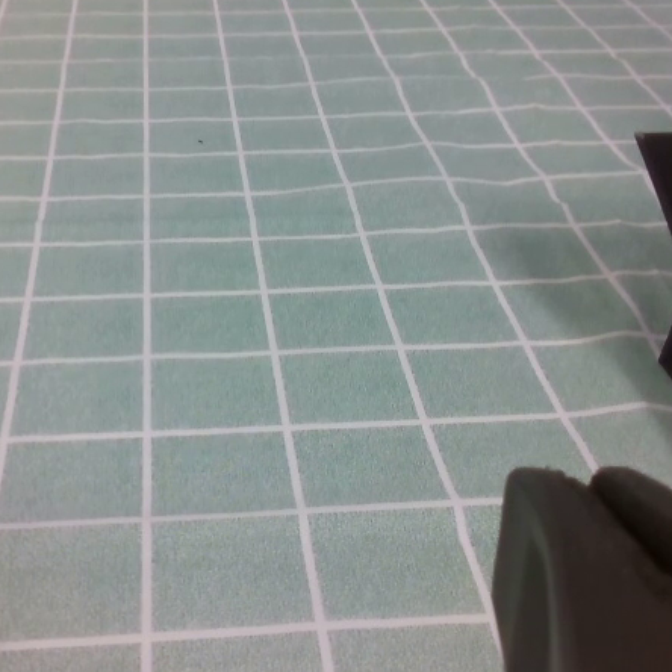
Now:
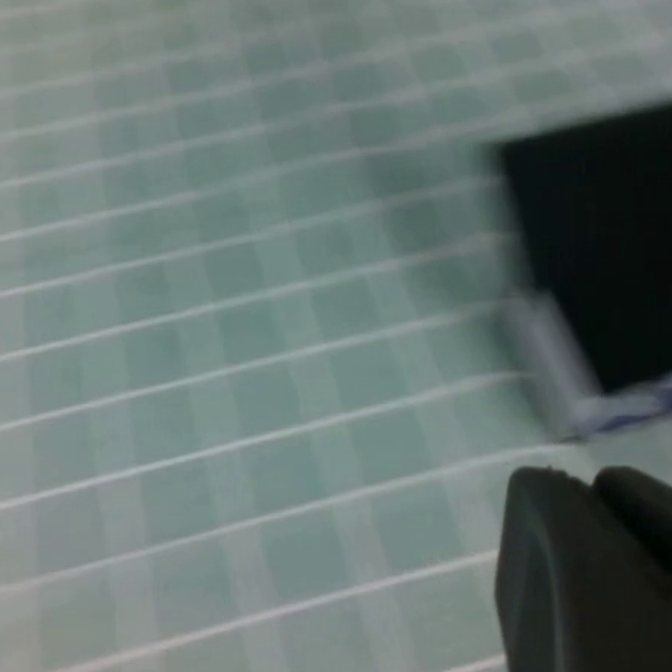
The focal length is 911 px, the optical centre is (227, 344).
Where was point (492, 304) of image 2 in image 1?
[629, 333]
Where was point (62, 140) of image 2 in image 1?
[135, 131]
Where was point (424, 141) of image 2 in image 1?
[545, 182]
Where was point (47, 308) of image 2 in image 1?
[79, 263]
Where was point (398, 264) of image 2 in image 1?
[510, 281]
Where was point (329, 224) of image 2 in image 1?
[427, 236]
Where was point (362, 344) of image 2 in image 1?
[460, 349]
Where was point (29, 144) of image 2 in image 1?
[98, 130]
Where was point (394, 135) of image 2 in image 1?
[509, 173]
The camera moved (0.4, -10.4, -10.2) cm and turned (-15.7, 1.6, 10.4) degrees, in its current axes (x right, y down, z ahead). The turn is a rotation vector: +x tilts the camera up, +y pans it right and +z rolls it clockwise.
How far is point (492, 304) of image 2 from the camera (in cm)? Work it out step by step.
Same point in image 1: (629, 333)
Lens distortion: small
With the camera's turn undone = (629, 333) rotated by (15.7, -1.6, -10.4) degrees = (587, 4)
Parallax in y = 4 − 304 = -300 px
Pixels from centre = 4 − 344 = -340 px
Depth = (focal length × move down − pixels from centre × move ahead) ÷ parallax = (911 × (-10.4) − (-340) × (-10.2)) ÷ (-300) = (-9474.4 − 3468) ÷ (-300) = -12942.4 ÷ (-300) = 43.1 cm
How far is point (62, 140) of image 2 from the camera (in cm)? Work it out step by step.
Same point in image 1: (135, 131)
Lens distortion: small
With the camera's turn undone = (135, 131) rotated by (15.7, -1.6, -10.4) degrees = (32, -132)
Parallax in y = -132 − 140 = -272 px
Pixels from centre = -132 − 344 = -476 px
Depth = (focal length × move down − pixels from centre × move ahead) ÷ parallax = (911 × (-10.4) − (-476) × (-10.2)) ÷ (-272) = (-9474.4 − 4855.2) ÷ (-272) = -14329.6 ÷ (-272) = 52.7 cm
